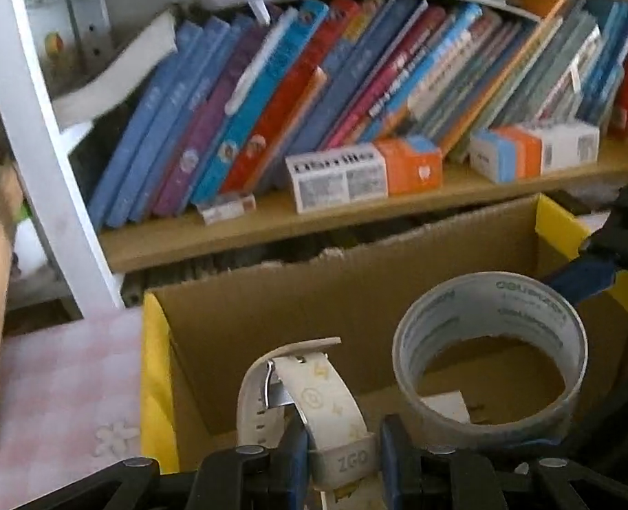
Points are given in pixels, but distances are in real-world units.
est. distance the spot at pixel (355, 304) to the spot at pixel (112, 191): 325 millimeters
the spot at pixel (515, 303) z distance from camera: 225 millimeters
measured depth of the spot at pixel (355, 304): 288 millimeters
closest between the spot at pixel (27, 434) and the spot at pixel (112, 191): The spot at pixel (27, 434)
